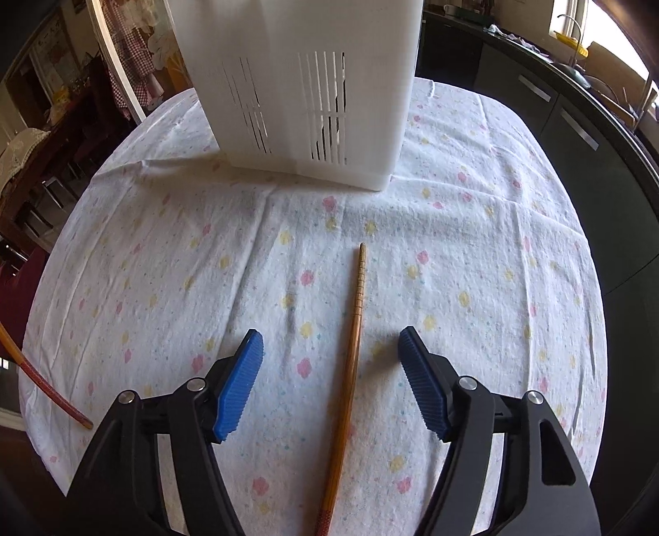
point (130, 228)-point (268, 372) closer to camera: point (268, 372)
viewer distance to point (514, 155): 18.8 cm
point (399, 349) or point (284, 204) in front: point (399, 349)
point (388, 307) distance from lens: 13.1 cm
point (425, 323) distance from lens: 12.5 cm
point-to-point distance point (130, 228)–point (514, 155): 37.3 cm
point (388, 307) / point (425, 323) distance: 2.2 cm
